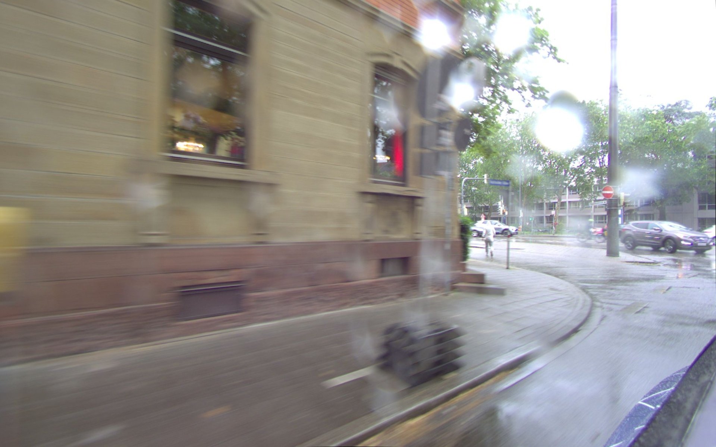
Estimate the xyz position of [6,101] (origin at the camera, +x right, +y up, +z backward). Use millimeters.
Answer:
(-3050, 995, -3259)

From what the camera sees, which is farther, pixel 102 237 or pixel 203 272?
pixel 203 272

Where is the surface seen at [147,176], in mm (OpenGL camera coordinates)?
(-2158, 434, -3891)

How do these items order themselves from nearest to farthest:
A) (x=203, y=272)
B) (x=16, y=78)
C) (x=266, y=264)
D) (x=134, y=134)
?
1. (x=16, y=78)
2. (x=203, y=272)
3. (x=266, y=264)
4. (x=134, y=134)

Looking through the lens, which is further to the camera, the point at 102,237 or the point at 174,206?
the point at 174,206

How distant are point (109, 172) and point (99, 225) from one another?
0.53 m

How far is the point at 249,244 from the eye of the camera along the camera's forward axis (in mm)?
4589

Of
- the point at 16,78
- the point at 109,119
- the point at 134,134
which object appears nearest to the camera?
the point at 16,78

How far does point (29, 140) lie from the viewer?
3349 mm

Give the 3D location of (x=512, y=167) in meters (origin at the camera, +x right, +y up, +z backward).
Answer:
(28.39, 8.84, -65.94)

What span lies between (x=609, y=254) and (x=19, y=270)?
20468 mm

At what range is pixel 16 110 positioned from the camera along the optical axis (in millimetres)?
3290

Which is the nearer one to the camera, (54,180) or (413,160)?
(54,180)

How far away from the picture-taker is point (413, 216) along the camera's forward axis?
663 centimetres

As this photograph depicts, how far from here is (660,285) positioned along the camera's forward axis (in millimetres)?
9106

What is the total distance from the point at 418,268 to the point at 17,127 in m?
5.57

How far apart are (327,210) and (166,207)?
2.18 m

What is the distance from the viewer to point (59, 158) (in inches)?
137

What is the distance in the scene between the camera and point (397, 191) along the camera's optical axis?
622cm

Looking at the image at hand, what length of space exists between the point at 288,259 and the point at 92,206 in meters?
2.23

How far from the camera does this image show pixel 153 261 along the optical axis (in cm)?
391

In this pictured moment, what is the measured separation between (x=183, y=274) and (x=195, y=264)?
0.52ft

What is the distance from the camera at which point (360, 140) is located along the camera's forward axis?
10.0m
